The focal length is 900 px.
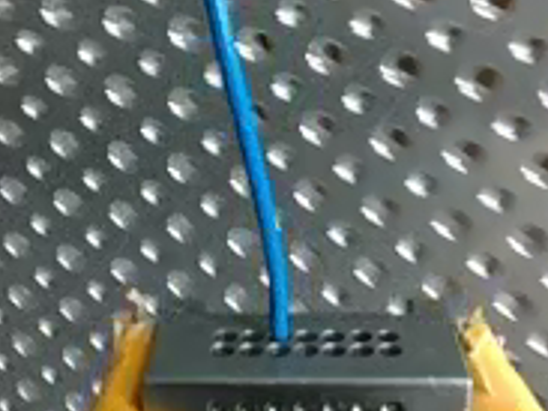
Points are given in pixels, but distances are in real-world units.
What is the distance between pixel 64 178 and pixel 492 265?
132 mm

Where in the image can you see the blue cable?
[241, 100]

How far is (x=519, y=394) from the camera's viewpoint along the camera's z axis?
11.9 cm

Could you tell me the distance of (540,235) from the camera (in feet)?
0.771

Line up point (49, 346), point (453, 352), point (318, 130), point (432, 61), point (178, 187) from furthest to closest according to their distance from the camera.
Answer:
point (49, 346)
point (178, 187)
point (318, 130)
point (432, 61)
point (453, 352)

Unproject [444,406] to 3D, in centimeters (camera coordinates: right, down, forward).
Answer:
(2.2, 2.5, 11.3)

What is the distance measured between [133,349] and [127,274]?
163 mm

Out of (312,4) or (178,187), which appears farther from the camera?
(178,187)

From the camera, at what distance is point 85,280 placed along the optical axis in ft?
0.971

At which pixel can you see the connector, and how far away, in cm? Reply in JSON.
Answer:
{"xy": [309, 367], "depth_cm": 11.6}

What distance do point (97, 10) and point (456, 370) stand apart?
0.571 ft

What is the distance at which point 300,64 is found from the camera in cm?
23.8

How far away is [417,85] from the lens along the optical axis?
229mm

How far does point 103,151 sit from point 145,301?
2.02 inches

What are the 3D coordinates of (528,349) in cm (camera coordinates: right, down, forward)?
(7.1, 4.0, 24.9)

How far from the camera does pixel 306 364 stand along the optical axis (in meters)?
0.116

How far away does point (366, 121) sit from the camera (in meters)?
0.238

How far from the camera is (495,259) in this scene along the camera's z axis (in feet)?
0.797

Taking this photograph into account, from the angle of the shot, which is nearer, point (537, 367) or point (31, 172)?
point (537, 367)
